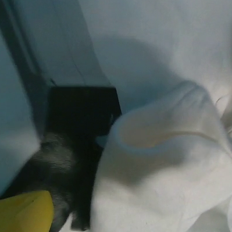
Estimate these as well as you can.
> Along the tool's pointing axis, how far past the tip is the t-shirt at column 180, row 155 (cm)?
Around 2.3 cm.
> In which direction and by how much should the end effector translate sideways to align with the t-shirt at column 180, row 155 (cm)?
Right by 1.5 cm.
